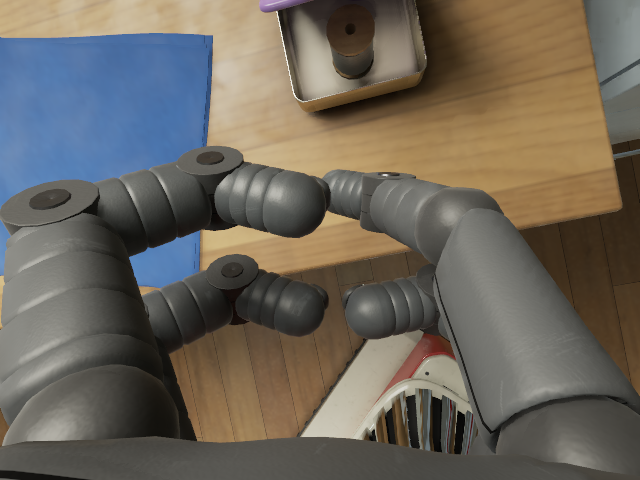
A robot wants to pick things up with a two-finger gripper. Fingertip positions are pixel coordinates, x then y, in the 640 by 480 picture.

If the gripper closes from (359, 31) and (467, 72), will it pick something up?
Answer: No

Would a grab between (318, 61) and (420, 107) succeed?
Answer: No

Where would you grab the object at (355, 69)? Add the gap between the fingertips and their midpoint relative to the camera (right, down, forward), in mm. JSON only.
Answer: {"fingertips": [[314, 57], [390, 46]], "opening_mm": 52, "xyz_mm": [22, -130, 261]}

